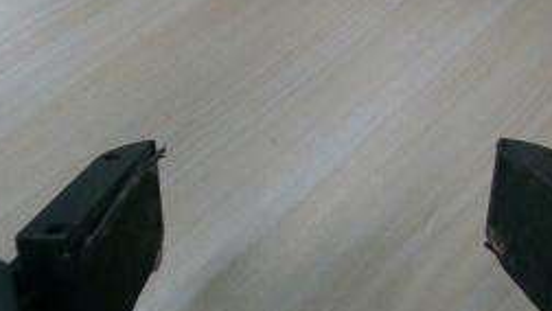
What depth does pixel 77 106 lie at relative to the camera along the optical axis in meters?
0.155

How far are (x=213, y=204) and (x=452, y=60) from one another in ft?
0.303

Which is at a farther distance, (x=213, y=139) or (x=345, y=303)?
(x=213, y=139)

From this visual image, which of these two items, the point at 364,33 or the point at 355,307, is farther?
the point at 364,33

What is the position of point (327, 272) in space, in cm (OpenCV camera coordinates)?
(1.4, 3.1, 12.8)

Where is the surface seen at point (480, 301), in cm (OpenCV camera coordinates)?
(5.3, 3.8, 12.3)

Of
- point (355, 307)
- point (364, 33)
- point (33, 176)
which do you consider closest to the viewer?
point (355, 307)

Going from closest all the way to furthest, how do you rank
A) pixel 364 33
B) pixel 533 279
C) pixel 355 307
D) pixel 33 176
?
1. pixel 533 279
2. pixel 355 307
3. pixel 33 176
4. pixel 364 33

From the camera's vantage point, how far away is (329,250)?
0.130 metres

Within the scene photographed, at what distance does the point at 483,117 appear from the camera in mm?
147

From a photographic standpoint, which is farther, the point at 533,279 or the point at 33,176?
the point at 33,176

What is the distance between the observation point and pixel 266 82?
15.6 cm

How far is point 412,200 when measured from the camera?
0.445ft

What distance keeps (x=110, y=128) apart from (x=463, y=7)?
0.424 ft

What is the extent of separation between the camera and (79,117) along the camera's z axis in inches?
6.02

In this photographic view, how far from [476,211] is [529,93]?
0.047 metres

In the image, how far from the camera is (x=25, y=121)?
153 mm

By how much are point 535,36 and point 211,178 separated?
0.121 m

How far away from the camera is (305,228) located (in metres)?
0.133

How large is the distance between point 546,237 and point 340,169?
0.069 m

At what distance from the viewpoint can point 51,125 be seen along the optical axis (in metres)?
0.152

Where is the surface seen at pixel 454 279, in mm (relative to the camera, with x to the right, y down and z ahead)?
(47, 33, 125)

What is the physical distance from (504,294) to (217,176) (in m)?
0.084
